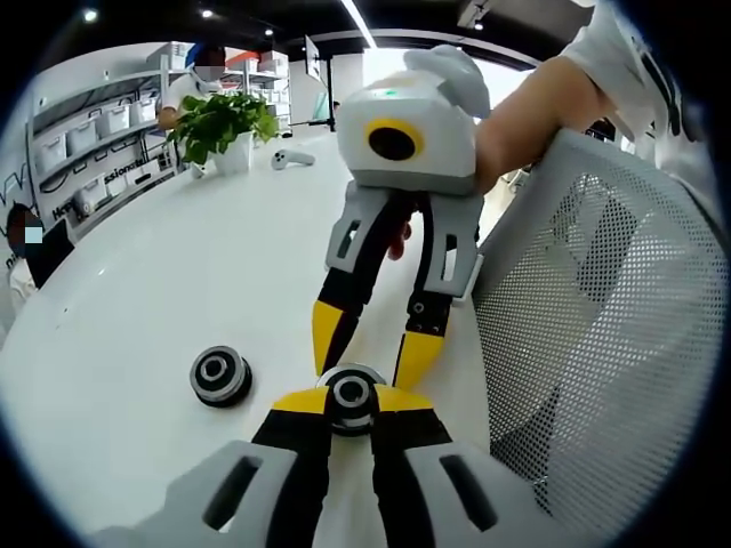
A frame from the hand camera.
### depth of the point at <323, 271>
Close to 9.4 inches.

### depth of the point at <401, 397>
Close to 3.8 inches.

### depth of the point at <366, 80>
Close to 146.3 inches.

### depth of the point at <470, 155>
Close to 3.6 inches.

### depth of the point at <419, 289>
Close to 5.3 inches.

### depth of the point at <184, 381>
Close to 5.3 inches.

